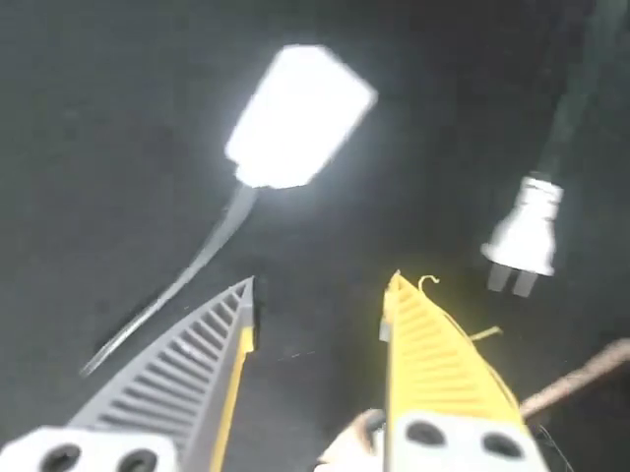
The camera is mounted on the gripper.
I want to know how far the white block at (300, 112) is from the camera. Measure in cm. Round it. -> 17
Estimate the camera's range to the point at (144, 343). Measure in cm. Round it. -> 22
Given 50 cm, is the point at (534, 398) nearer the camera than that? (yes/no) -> Yes
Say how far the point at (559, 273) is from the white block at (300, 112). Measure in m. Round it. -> 0.14
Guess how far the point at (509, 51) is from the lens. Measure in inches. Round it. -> 7
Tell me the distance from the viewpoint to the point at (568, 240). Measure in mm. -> 202
